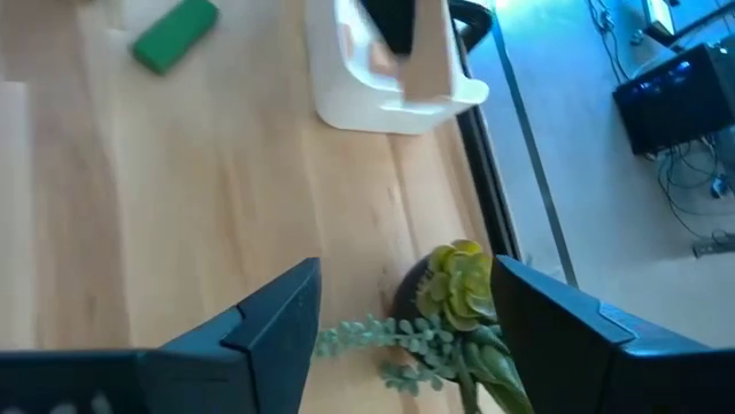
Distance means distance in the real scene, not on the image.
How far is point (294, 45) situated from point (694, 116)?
2754 mm

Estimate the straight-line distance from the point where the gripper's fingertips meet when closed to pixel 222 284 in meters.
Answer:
0.200

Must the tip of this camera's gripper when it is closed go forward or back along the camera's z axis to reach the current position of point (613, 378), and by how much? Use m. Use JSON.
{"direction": "back", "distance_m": 0.050}

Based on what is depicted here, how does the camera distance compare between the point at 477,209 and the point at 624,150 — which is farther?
the point at 624,150

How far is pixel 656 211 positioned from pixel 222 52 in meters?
2.902

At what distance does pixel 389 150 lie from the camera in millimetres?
367

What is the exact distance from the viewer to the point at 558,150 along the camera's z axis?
2.085 m

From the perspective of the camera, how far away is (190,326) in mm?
249

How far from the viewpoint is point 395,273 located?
33.6cm

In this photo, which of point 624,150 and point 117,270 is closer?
point 117,270

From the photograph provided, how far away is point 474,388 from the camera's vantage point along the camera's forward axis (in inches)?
9.93

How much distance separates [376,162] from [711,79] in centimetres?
270.9

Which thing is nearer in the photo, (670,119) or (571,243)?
(571,243)

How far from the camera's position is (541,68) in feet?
7.228

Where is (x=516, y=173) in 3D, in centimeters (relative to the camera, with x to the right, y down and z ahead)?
(70.8, -16.9, 186.3)

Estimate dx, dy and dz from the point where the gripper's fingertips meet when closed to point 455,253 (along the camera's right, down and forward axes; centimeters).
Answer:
(4.9, 1.6, 16.8)

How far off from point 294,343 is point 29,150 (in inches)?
10.19

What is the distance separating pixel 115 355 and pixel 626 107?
3.098m

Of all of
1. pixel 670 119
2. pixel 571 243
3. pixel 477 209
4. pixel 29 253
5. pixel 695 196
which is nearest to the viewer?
pixel 29 253

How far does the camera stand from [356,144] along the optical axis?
35.1 centimetres

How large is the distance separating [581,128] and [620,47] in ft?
3.327

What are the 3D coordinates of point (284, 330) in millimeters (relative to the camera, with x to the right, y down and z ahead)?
(-18, 25, 74)

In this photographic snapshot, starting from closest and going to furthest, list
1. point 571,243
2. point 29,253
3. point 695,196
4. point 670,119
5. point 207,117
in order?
point 29,253
point 207,117
point 571,243
point 670,119
point 695,196

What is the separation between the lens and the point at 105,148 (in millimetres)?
252

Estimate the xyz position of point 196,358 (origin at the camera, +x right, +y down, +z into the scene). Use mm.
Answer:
(-22, 19, 46)

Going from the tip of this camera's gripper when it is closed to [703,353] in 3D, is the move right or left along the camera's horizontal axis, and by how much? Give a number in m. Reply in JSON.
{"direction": "right", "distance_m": 0.030}

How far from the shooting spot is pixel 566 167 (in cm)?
207.8
